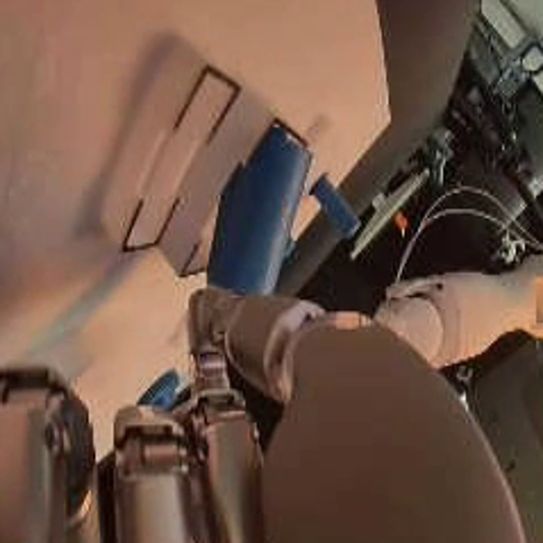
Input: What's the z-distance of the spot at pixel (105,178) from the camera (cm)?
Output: 9.0 centimeters
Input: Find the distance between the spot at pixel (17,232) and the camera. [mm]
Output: 70 millimeters
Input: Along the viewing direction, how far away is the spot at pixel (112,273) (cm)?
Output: 12.2 centimeters
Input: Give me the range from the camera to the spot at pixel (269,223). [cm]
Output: 12.0 centimeters
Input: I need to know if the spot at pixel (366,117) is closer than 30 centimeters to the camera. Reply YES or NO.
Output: YES
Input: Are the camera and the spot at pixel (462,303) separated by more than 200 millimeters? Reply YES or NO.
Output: YES
